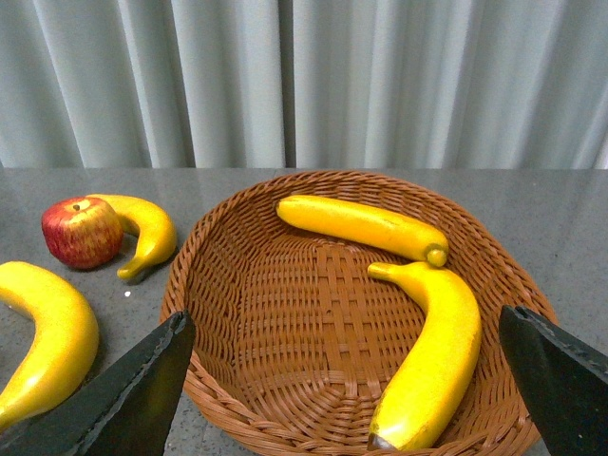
The z-distance from the camera to the straighter banana seen at (361,225) is 38 cm.
Point (211,165) lies at roughly 66 cm from the camera.
The estimated distance from the straighter banana seen at (361,225) to point (77,334) is 26 cm.
The Euclidean distance from point (21,80) to the curved banana seen at (433,361) measures 72 cm.
As for point (79,122) and the curved banana seen at (433,361), the farther away is point (79,122).
Out of point (511,326) and point (21,80), closest to the camera is point (511,326).
